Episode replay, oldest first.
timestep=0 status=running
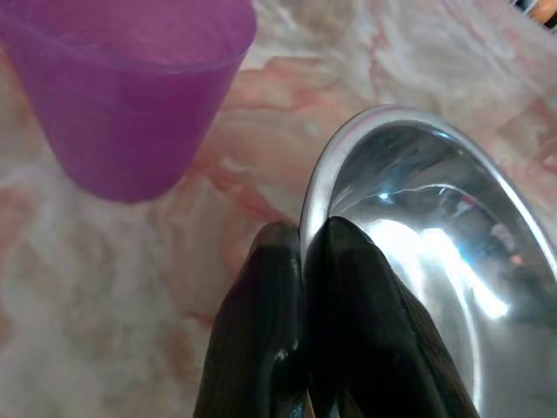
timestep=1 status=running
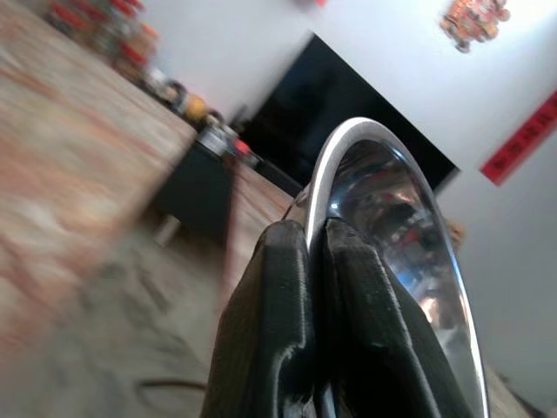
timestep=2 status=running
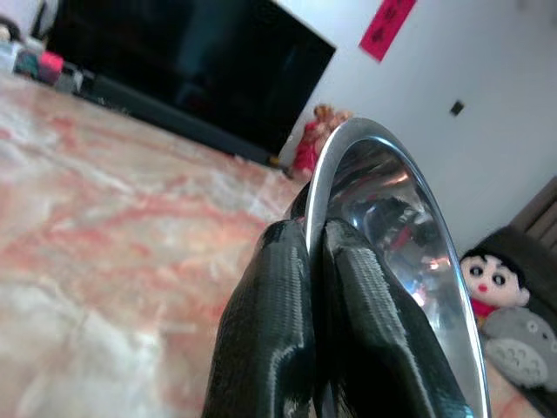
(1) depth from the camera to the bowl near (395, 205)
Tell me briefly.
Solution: Maybe 18.9 cm.
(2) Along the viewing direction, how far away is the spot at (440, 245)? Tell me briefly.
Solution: Close to 20.1 cm.
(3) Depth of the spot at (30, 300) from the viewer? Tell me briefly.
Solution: Looks like 27.3 cm.
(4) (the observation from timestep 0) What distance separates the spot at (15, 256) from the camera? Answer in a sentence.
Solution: The depth is 12.2 cm.
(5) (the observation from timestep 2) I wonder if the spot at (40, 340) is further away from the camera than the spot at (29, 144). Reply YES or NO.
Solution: NO
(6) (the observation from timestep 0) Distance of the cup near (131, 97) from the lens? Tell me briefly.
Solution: Close to 8.9 cm.
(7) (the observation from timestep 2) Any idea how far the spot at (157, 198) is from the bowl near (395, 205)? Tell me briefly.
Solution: roughly 41.9 cm
